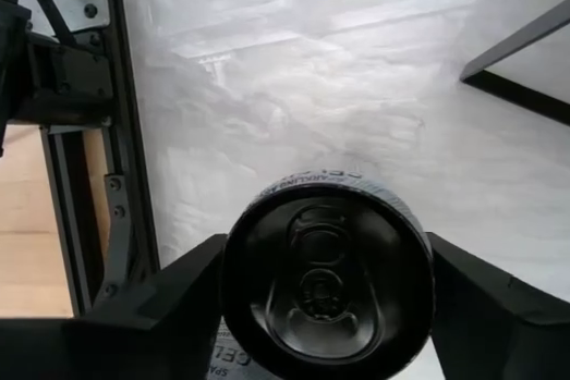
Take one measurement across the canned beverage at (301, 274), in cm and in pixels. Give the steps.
Real span ~ 5.1 cm
Edge pixels: (222, 274), (432, 274)
Span in pixels = 432 - 222 = 210 px
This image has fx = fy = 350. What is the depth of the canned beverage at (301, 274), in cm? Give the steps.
Distance from the camera = focal length * real span / span in pixels = 350 * 5.1 / 210 = 8.5 cm
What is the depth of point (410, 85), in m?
0.214
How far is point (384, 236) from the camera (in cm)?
8.3
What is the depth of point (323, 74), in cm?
22.5
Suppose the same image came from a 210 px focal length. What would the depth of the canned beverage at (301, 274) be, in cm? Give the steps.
Distance from the camera = focal length * real span / span in pixels = 210 * 5.1 / 210 = 5.1 cm
